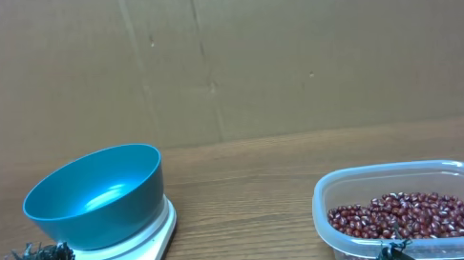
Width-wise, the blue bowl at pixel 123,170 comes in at 13.8 cm.
